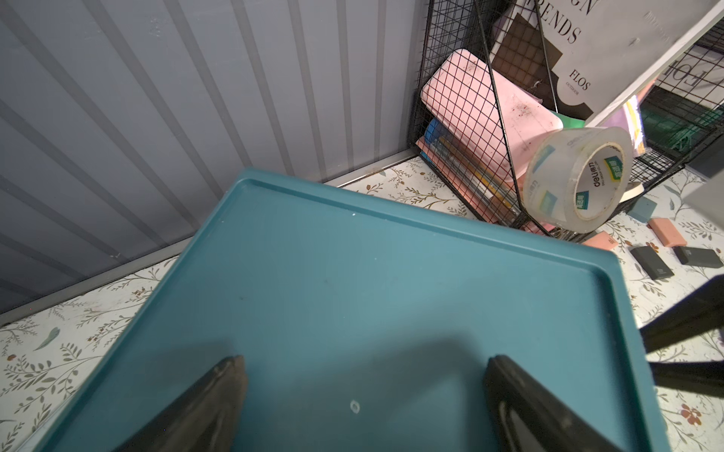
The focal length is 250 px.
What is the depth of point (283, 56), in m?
0.303
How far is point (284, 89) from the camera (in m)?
0.331
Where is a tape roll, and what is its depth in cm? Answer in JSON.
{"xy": [579, 168], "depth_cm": 25.8}
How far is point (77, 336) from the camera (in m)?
0.321
